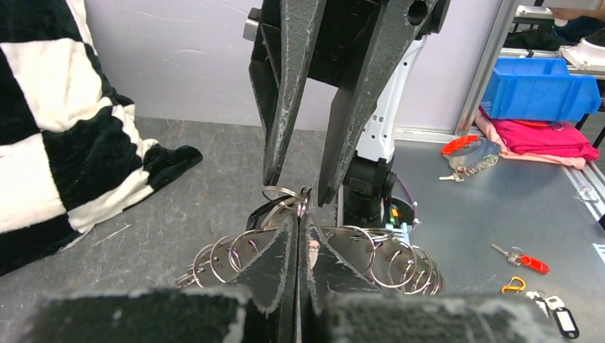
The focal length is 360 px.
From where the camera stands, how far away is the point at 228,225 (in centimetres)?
65.7

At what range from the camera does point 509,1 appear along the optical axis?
0.704m

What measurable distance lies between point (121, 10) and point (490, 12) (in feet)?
2.576

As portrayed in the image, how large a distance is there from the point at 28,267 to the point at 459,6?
91.5cm

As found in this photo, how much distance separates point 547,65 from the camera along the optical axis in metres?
0.910

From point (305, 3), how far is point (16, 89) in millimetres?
605

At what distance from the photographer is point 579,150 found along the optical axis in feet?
2.729

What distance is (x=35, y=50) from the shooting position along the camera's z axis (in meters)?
0.575

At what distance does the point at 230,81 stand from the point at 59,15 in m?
0.359

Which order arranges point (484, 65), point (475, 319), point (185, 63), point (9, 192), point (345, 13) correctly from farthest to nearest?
point (185, 63)
point (484, 65)
point (9, 192)
point (345, 13)
point (475, 319)

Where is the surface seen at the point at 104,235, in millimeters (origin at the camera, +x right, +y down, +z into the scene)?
(-346, 112, 629)

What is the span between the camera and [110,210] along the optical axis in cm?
64.2

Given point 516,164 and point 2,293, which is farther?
point 516,164

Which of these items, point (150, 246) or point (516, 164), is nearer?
point (150, 246)

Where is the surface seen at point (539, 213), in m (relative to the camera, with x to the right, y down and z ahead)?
(0.463, 0.083, 0.703)

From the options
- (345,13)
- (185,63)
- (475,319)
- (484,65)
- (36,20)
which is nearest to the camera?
(475,319)

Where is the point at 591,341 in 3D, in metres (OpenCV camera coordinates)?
(0.414, 0.244, 0.513)

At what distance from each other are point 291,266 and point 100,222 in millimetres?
659

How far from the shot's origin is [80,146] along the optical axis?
58.7cm

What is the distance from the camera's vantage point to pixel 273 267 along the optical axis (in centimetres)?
9.0

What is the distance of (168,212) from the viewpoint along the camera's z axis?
2.218 feet

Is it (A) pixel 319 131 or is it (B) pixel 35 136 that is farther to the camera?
(A) pixel 319 131
